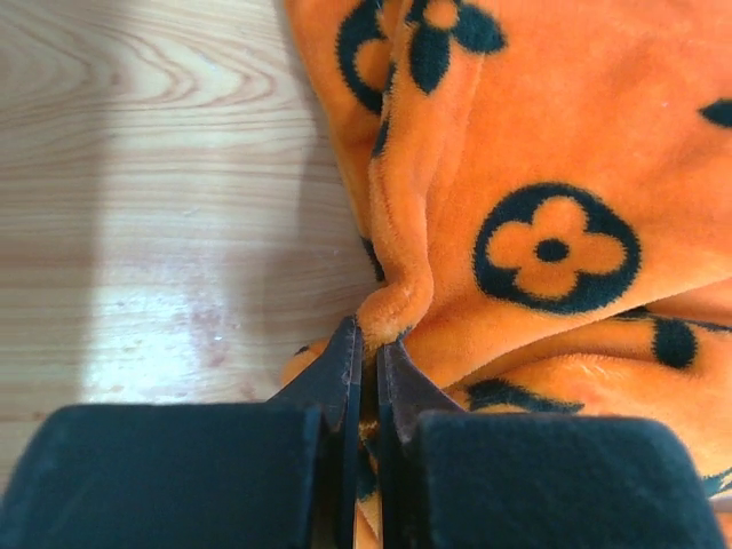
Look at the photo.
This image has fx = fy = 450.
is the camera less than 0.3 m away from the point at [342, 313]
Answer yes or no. yes
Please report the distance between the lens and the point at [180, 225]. about 0.172 m
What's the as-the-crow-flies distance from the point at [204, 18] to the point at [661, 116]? about 0.181 m
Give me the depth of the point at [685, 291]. about 0.163 m
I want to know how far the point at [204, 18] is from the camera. about 0.167 m
